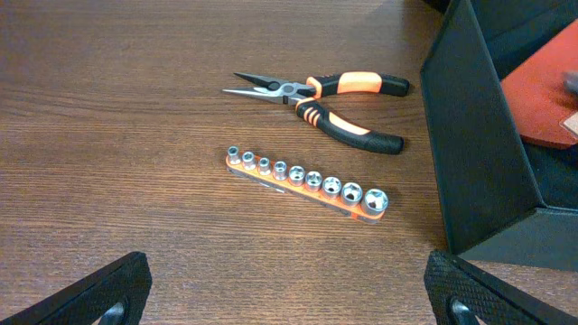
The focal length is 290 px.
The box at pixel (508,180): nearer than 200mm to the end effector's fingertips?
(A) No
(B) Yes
(B)
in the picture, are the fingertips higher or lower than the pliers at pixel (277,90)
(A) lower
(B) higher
(A)
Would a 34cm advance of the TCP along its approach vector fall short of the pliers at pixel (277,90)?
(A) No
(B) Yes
(A)
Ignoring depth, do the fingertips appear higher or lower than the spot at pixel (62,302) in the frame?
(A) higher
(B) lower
(A)
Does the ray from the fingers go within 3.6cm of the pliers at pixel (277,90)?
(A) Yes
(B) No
(A)
